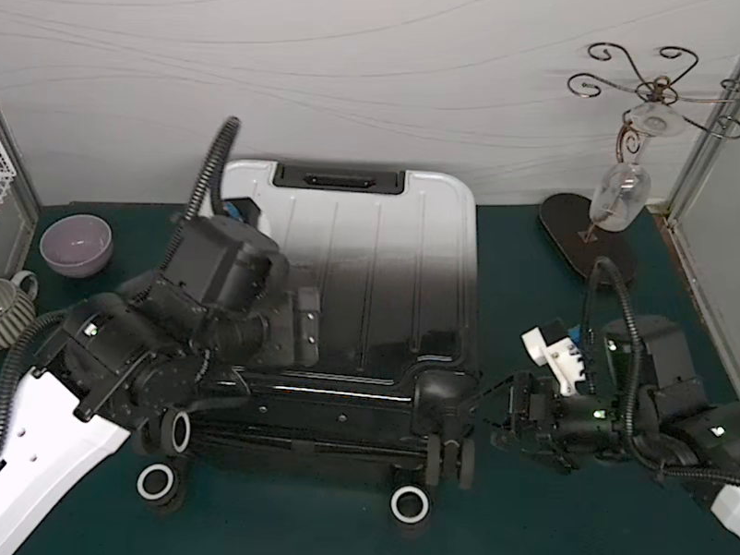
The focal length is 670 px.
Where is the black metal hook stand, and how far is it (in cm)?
(595, 253), 116.8 cm
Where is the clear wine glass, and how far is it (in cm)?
(622, 195), 100.3 cm
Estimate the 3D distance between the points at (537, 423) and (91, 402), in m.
0.422
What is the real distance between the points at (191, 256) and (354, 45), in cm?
66.0
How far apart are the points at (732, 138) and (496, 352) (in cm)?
66.6
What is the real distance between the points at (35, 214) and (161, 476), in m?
0.613
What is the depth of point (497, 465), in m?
0.729
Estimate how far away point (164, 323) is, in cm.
47.7
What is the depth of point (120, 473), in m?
0.447
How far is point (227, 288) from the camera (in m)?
0.482
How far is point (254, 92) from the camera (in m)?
1.099
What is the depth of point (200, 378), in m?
0.494
